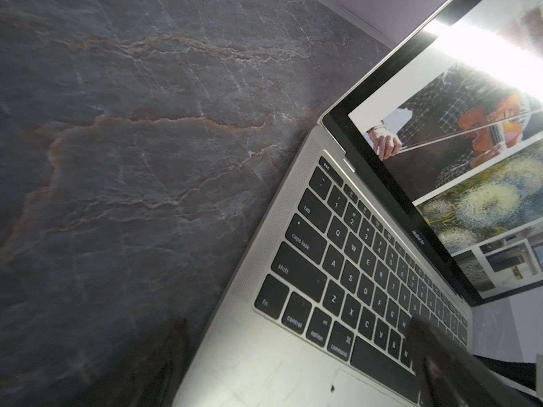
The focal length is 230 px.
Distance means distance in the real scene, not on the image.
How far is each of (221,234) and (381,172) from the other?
13.6 centimetres

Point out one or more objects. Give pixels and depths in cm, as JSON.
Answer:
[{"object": "laptop", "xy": [263, 362], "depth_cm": 11.3}]

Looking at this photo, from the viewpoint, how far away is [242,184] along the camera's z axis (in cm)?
13.0

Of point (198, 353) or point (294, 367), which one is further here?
point (294, 367)

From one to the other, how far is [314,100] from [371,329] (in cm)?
16.6

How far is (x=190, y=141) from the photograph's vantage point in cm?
11.8

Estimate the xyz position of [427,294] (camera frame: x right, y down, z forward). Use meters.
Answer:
(0.156, 0.085, 0.215)

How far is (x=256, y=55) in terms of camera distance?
0.151m

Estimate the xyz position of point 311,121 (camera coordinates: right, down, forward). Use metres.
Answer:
(0.031, -0.058, 0.170)

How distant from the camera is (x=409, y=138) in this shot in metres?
0.160

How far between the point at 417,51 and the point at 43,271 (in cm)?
20.1

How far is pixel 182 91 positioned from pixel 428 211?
209mm

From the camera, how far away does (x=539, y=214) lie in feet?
0.578

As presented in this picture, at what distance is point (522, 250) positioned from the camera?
198 millimetres

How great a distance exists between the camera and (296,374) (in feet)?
0.397

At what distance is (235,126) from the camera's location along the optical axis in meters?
0.133

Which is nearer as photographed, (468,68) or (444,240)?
(468,68)

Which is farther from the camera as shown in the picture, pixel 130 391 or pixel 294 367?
pixel 294 367
